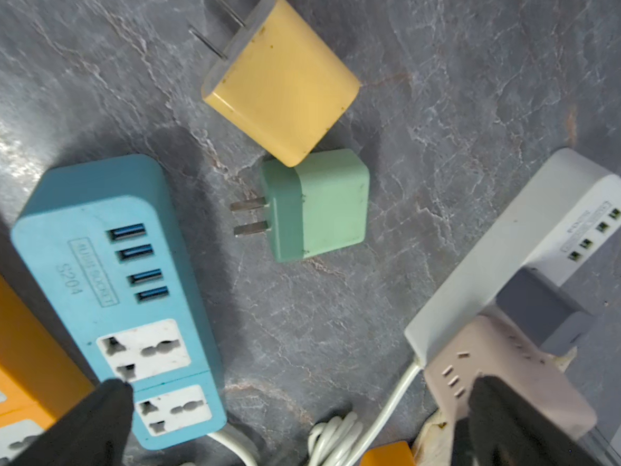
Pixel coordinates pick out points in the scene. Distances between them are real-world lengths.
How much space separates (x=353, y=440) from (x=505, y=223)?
208 mm

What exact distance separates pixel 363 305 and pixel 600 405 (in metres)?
0.478

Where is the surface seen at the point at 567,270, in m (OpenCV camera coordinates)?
(0.157, 0.020, 0.230)

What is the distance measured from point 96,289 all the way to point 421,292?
0.662 feet

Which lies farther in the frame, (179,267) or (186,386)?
(186,386)

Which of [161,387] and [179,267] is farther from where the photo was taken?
[161,387]

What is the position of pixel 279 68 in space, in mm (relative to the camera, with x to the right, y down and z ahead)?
(-11, -53, 115)

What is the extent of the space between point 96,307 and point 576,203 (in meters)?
0.248

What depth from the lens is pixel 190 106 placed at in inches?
5.53

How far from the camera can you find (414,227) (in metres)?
0.220

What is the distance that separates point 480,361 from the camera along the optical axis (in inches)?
8.54

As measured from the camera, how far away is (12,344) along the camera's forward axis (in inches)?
6.11

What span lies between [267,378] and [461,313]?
0.457 ft

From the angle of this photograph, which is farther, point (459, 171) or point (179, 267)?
point (459, 171)

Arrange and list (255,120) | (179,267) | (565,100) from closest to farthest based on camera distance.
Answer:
(255,120), (179,267), (565,100)

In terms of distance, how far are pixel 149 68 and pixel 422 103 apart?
0.125m

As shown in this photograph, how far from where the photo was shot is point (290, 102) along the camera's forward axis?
12.3 centimetres

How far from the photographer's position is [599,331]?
38.5 cm

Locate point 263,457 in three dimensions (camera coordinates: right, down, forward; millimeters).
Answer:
(-43, 180, 325)

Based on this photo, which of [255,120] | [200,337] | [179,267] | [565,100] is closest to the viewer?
[255,120]

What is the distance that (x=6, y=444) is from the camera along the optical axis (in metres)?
0.169

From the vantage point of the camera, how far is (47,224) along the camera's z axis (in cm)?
11.9

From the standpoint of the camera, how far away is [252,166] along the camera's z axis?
0.165 m
